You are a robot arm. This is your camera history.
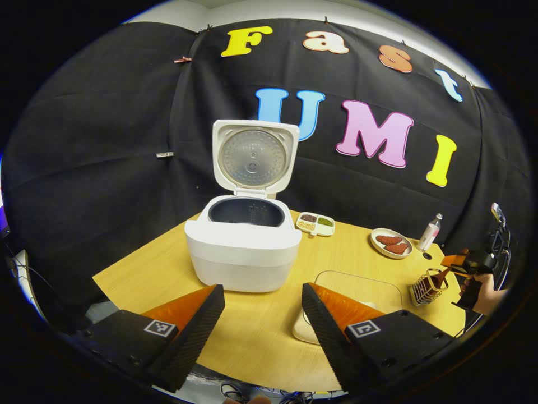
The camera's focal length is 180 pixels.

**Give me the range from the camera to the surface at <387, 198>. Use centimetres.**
74.0cm

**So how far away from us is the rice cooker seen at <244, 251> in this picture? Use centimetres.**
29.3cm

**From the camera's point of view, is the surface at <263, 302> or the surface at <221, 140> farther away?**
The surface at <221, 140>

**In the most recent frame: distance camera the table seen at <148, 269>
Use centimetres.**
37.3cm

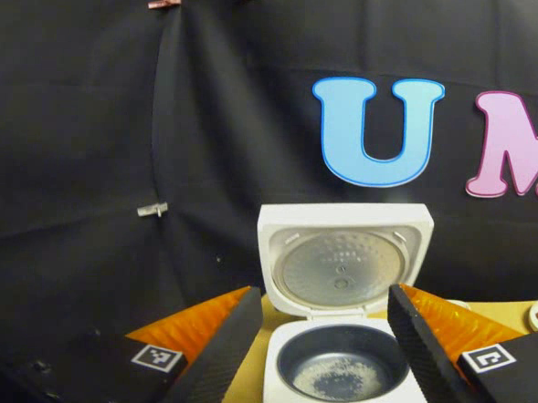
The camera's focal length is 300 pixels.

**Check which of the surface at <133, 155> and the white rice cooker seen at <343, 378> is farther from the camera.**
The surface at <133, 155>

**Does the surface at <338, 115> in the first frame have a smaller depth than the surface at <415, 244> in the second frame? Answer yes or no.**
No

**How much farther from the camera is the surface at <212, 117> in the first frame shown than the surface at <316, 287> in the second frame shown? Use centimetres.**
38.3cm

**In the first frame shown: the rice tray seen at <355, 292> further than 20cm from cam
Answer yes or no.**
Yes

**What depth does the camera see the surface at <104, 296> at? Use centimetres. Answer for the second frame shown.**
72.6cm

